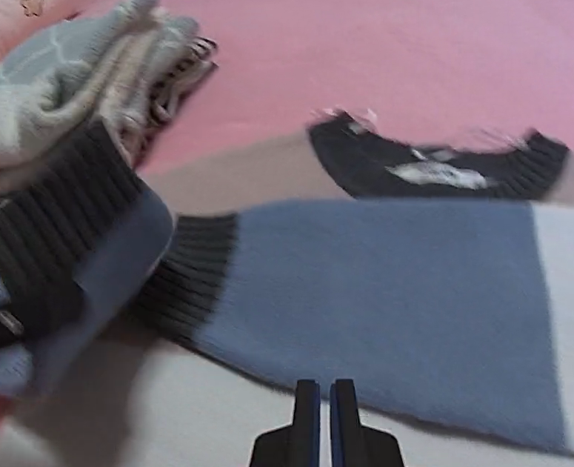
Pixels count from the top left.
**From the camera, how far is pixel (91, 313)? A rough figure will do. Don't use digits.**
Sixteen centimetres.

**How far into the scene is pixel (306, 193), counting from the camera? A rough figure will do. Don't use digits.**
Twenty-eight centimetres.

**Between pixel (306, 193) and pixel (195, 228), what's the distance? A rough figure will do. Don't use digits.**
Seven centimetres.

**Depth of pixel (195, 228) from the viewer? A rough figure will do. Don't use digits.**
Twenty-eight centimetres.

